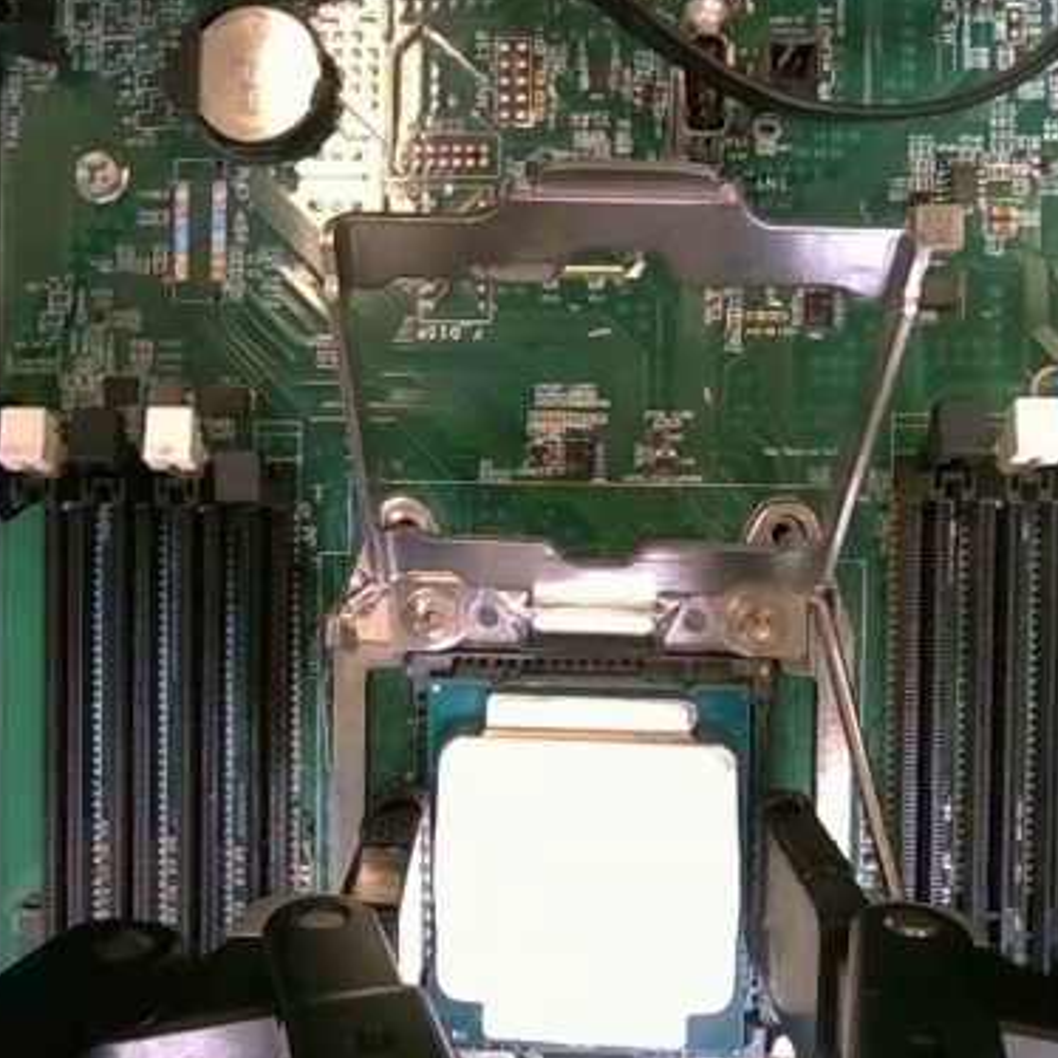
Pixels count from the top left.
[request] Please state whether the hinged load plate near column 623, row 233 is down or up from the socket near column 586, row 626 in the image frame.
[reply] up
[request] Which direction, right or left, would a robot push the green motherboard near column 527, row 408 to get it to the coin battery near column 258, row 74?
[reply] left
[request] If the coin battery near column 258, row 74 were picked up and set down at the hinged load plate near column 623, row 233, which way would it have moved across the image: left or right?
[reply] right
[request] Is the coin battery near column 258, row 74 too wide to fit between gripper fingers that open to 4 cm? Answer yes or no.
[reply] no
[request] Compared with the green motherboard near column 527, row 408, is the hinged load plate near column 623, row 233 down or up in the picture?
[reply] up
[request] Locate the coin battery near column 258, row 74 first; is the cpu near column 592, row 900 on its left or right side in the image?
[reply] right
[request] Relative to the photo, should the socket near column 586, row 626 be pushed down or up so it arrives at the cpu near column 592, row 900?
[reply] down
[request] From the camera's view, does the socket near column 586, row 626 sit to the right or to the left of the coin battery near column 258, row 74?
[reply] right
